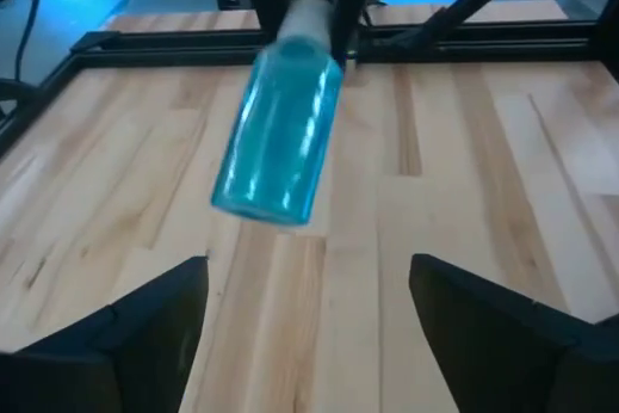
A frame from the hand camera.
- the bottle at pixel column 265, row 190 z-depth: 0.13 metres
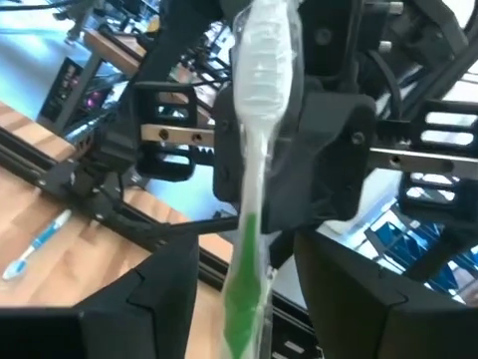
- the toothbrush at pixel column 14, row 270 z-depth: 0.40 metres
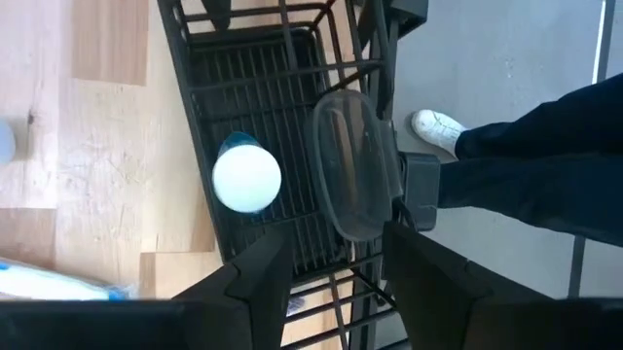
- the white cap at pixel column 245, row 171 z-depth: 0.10 metres
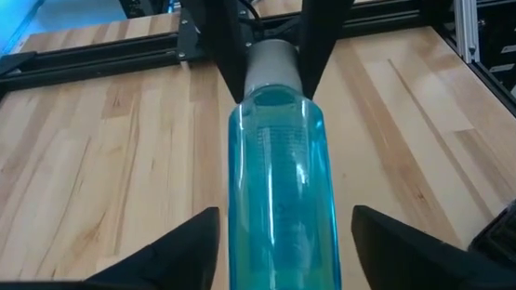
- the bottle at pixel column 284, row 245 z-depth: 0.09 metres
